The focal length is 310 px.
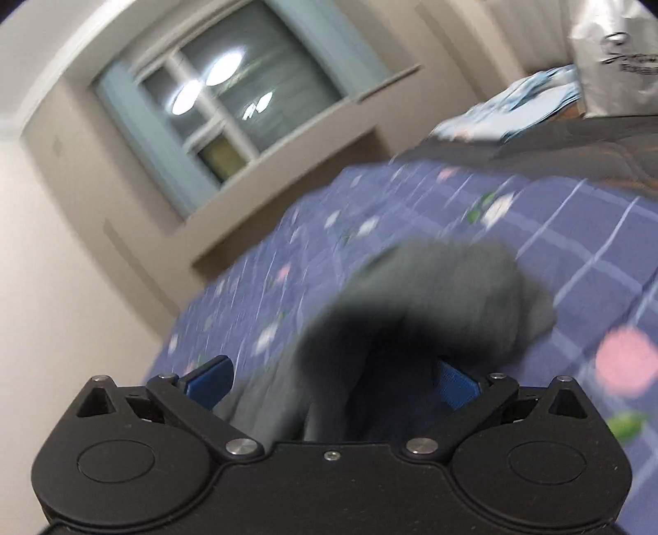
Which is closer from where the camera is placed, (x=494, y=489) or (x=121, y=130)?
(x=494, y=489)

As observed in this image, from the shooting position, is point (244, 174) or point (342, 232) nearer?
point (342, 232)

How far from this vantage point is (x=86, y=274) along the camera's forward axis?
4.869 feet

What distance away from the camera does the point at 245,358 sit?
445mm

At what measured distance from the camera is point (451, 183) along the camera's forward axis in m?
0.435

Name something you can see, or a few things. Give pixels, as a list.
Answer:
- white bag (617, 53)
- pants (432, 288)

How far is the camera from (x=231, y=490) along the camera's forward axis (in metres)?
0.042

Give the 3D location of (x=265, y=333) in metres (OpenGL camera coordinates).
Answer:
(-0.107, -0.078, -0.474)

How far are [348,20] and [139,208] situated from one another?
1912 mm

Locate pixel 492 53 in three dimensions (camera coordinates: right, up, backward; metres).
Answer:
(1.025, 1.482, -1.361)

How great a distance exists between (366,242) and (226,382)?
38.4 centimetres

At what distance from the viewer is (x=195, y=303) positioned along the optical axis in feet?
3.717

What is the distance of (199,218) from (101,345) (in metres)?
0.939

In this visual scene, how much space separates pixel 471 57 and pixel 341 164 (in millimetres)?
1137

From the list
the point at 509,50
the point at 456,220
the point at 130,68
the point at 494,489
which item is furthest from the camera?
the point at 130,68

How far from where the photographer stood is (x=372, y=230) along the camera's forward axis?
50.8 centimetres

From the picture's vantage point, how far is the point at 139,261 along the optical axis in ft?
5.386

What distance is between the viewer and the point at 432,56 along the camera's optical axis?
1.398 m
